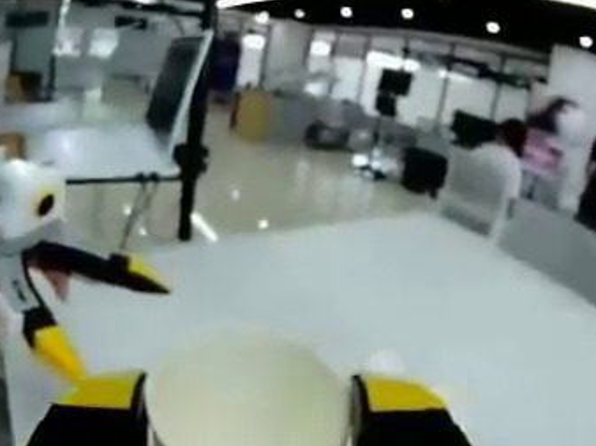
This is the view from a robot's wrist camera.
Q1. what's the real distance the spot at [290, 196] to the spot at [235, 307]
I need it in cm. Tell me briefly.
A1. Taking depth into account, the spot at [290, 196] and the spot at [235, 307] are 326 cm apart.

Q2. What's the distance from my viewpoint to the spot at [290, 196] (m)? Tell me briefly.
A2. The spot at [290, 196] is at a depth of 3.77 m.

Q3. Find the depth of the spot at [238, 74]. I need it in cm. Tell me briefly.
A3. The depth of the spot at [238, 74] is 577 cm.

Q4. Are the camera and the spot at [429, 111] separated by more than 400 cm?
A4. Yes.

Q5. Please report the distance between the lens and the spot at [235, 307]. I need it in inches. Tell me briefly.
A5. Relative to the camera, the spot at [235, 307] sits at a depth of 21 in.

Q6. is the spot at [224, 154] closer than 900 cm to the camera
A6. Yes.

